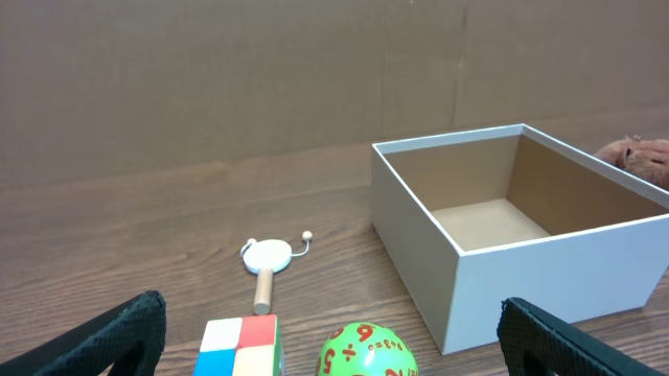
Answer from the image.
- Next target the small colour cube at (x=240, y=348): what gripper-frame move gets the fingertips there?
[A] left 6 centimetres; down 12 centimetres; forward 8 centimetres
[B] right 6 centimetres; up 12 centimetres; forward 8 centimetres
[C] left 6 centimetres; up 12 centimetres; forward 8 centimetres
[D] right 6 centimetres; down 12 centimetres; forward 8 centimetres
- A
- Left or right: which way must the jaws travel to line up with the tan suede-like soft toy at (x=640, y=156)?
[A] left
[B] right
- B
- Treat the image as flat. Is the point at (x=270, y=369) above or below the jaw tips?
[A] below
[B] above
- A
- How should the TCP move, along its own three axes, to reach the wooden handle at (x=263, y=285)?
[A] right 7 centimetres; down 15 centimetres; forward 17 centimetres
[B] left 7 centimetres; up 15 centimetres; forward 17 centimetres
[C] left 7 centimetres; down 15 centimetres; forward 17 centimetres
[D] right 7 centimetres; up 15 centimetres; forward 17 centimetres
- C
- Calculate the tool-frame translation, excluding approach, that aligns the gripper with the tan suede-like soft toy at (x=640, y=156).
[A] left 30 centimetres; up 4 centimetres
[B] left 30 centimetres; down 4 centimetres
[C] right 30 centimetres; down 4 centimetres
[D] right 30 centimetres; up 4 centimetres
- C
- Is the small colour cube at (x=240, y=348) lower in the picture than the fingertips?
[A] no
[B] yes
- B
